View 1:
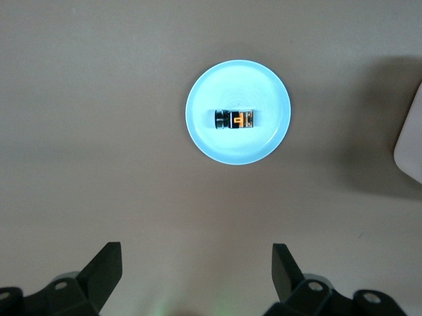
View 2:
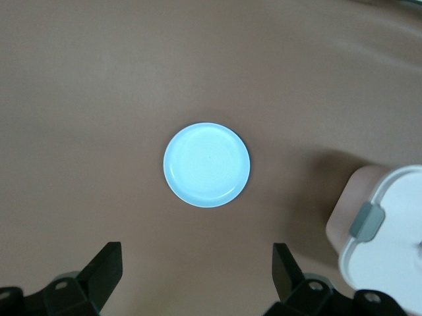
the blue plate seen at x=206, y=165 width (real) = 19 centimeters.
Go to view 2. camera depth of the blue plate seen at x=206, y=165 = 56 centimeters.
